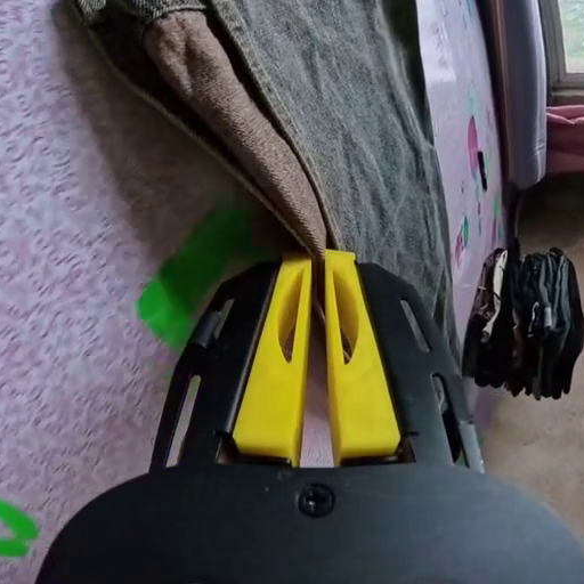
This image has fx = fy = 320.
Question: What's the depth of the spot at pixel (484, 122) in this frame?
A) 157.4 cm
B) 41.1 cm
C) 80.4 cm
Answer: C

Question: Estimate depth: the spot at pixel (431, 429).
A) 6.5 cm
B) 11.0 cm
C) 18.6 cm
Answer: A

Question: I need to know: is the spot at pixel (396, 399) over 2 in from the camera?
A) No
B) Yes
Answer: B

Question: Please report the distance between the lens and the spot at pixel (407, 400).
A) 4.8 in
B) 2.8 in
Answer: B

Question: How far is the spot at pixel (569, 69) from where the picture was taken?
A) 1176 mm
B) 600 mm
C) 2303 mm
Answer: A

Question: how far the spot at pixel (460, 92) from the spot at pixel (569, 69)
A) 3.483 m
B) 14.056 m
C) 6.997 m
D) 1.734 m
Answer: D

